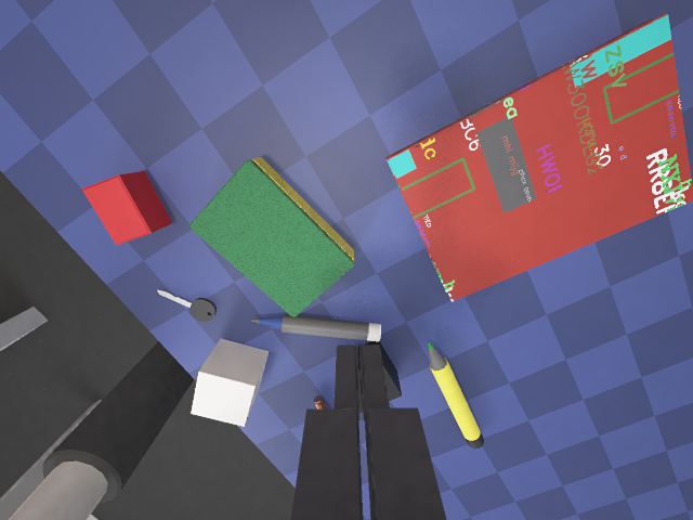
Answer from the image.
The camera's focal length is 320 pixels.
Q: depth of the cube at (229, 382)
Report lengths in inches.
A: approx. 11.0 inches
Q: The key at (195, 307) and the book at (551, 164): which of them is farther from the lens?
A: the key
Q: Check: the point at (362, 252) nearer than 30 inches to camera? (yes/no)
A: yes
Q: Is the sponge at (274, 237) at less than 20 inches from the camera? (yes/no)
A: yes
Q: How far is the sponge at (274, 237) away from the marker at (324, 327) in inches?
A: approx. 3.9 inches
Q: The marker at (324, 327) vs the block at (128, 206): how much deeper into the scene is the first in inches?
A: approx. 2.2 inches
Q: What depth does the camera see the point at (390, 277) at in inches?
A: approx. 11.7 inches
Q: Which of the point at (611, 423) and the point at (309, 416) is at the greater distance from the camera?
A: the point at (611, 423)
